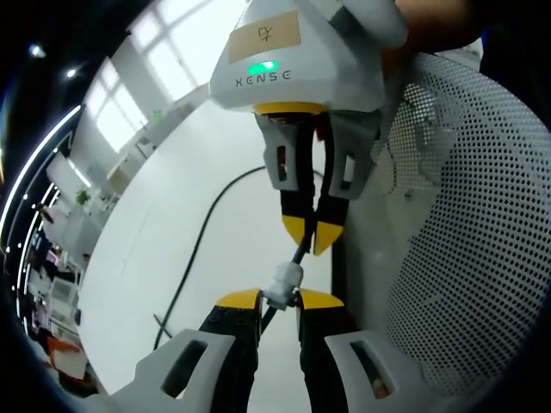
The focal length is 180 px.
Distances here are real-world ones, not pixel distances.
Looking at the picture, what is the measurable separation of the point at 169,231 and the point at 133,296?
0.203 meters

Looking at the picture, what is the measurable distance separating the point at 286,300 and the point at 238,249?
20.1 centimetres

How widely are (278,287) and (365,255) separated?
161mm

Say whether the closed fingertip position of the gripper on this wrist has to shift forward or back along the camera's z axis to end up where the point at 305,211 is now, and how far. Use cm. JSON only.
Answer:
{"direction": "forward", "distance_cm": 2.3}

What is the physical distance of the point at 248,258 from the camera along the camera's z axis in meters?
0.276

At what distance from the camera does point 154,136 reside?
1.177 meters

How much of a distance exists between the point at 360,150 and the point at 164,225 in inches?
19.30

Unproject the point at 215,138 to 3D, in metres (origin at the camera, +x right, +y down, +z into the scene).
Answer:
(-0.253, -0.284, 0.666)

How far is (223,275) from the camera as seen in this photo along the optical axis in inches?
10.64

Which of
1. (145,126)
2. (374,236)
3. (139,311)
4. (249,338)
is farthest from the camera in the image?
(145,126)

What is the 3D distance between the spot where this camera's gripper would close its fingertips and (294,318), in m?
0.115

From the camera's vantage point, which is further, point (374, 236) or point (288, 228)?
point (374, 236)

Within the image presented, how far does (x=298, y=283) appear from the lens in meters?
0.114

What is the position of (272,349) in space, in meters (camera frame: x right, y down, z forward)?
(-0.007, 0.177, 0.177)

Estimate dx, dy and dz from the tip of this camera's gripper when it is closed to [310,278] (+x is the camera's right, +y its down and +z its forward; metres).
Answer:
(0.038, 0.033, 0.109)

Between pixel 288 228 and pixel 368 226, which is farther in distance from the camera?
pixel 368 226

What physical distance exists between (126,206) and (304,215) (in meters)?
0.922

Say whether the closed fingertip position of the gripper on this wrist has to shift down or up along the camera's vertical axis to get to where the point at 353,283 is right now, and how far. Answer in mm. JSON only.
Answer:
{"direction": "down", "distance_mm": 37}

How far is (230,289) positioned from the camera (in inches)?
9.89

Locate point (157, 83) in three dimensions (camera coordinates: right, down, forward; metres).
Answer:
(-1.922, -1.989, 1.882)

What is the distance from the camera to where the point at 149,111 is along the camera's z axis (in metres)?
2.231

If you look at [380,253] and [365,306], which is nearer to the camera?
[365,306]

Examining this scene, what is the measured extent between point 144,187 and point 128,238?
0.326 meters

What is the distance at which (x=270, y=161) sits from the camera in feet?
0.428

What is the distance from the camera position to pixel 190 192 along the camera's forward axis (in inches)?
18.41

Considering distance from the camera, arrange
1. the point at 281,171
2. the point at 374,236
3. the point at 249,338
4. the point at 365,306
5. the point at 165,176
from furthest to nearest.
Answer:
the point at 165,176 > the point at 374,236 > the point at 365,306 > the point at 281,171 > the point at 249,338

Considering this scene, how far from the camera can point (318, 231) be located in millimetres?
138
